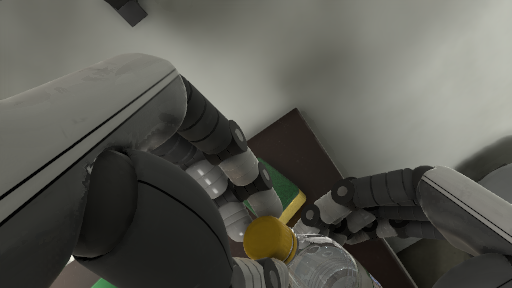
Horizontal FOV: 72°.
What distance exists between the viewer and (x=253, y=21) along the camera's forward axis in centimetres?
46.3

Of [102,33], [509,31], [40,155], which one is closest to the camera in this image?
[40,155]

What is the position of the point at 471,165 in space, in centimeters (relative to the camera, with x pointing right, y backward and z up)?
(55.9, -92.0, -5.6)

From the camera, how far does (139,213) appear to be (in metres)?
0.099

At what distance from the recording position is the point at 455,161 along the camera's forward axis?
880 millimetres

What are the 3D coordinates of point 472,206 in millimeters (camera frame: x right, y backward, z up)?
(141, -231, -41)

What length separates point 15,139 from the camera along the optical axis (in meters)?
0.081

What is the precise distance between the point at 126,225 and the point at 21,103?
0.041 metres

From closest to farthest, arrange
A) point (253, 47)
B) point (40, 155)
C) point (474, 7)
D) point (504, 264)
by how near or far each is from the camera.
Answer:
point (40, 155) → point (504, 264) → point (253, 47) → point (474, 7)

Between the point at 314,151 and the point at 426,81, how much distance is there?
289 mm

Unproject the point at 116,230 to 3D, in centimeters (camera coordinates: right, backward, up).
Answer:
(-3.8, -9.7, -2.4)

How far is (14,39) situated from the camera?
1.275 ft

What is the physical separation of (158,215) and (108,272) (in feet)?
0.074

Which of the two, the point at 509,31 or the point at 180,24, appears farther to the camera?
the point at 509,31

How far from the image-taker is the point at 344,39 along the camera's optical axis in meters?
0.527

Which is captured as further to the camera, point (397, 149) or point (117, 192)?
point (397, 149)

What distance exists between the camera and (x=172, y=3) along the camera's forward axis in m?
0.416

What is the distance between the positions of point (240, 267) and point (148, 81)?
88 mm

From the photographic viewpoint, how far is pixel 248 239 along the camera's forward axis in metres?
0.234

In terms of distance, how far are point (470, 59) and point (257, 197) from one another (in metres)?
0.596

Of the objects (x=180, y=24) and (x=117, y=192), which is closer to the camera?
(x=117, y=192)

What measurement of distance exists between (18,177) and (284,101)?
0.510 meters

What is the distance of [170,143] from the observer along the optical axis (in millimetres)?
210
